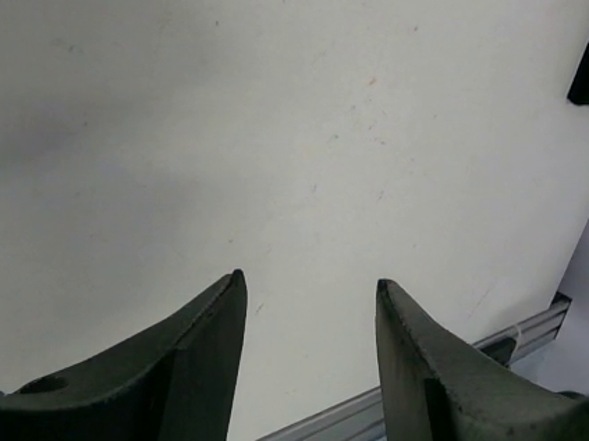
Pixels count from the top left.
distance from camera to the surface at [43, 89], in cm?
approximately 19.2 centimetres
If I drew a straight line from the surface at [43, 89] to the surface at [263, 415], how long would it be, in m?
approximately 0.256 metres
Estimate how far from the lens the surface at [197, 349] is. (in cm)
approximately 10.1 centimetres
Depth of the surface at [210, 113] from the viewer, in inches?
approximately 9.4 inches
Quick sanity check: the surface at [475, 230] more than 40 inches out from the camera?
no
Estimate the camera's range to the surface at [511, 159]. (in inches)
approximately 18.0 inches
